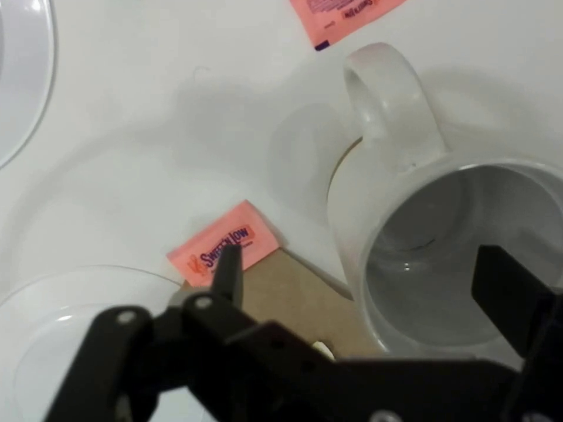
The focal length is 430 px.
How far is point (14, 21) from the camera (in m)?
0.217
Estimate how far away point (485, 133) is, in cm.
24.7
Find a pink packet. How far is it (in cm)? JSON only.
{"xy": [237, 229], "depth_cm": 25.9}
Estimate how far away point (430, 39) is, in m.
0.229
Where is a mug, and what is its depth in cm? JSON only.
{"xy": [433, 195], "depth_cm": 24.1}
